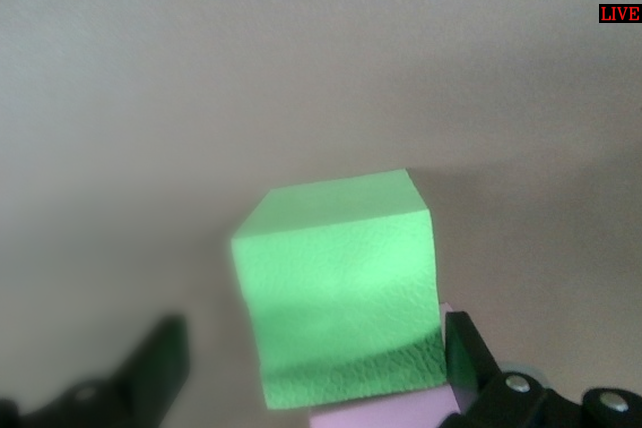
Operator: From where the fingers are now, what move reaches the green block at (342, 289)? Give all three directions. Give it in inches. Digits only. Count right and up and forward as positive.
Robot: 0.3, 1.0, -1.2
